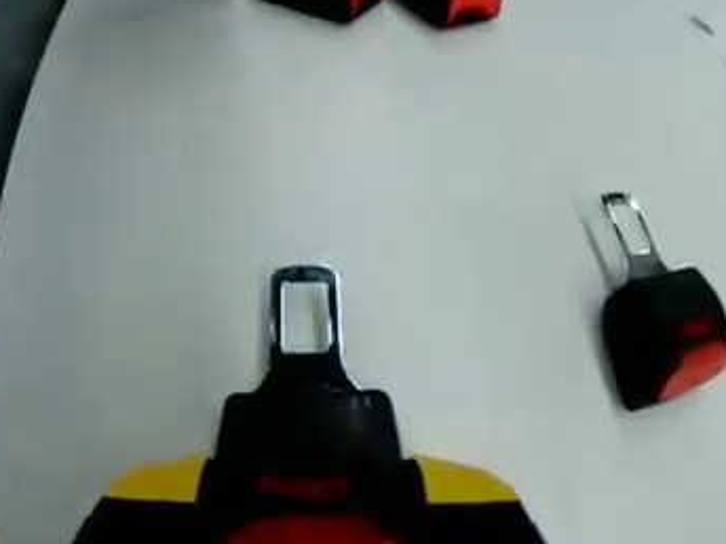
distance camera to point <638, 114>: 22 cm.
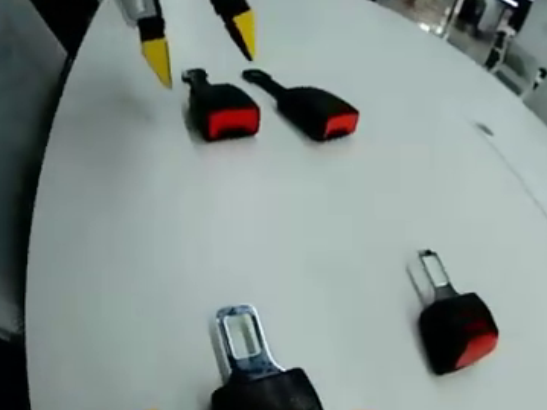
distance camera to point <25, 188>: 23 cm.
